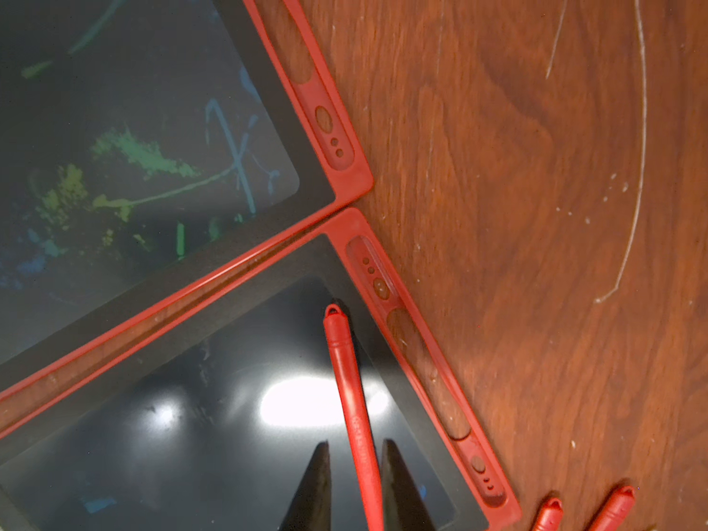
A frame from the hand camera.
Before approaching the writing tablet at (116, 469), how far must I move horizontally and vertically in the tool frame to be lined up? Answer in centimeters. 10.7 to the left, then 4.2 down
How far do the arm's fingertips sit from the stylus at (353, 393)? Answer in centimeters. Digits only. 3.4
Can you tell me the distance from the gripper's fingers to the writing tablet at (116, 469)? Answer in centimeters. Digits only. 11.8
